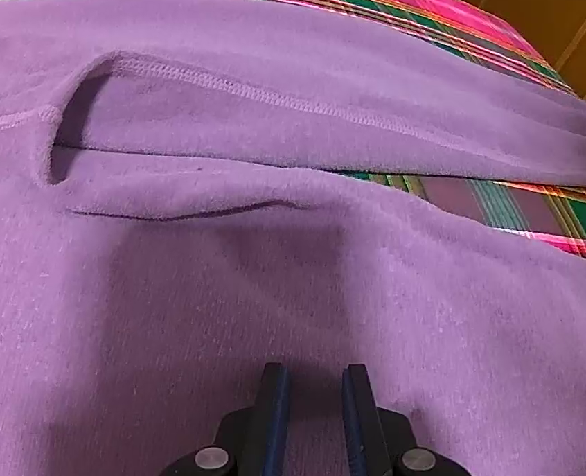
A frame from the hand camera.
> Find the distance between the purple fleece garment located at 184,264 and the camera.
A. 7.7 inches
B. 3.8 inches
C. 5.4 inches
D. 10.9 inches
C
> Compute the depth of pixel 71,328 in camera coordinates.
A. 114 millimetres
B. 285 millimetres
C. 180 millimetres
A
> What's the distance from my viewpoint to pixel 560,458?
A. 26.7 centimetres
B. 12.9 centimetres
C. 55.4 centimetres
B
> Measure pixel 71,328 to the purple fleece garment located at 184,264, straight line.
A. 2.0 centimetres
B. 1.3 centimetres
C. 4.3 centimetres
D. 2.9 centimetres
C
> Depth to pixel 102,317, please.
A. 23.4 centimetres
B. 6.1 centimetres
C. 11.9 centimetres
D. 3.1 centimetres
C
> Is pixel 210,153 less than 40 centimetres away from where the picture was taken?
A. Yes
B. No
A
